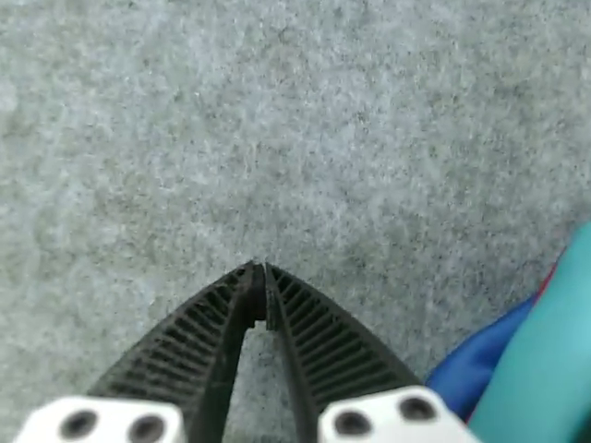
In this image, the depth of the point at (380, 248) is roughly 14.3 centimetres.
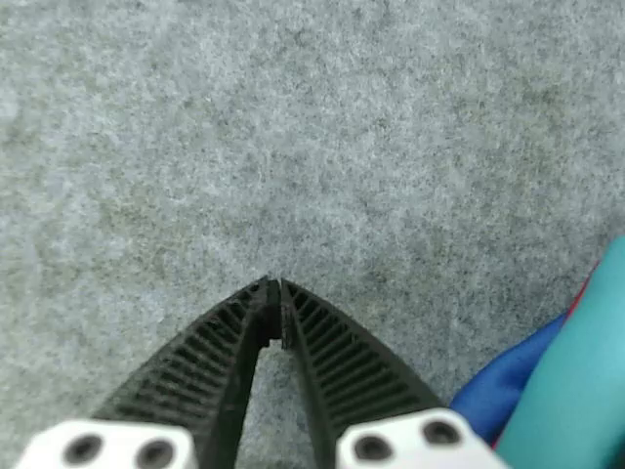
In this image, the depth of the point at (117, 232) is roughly 13.6 centimetres.
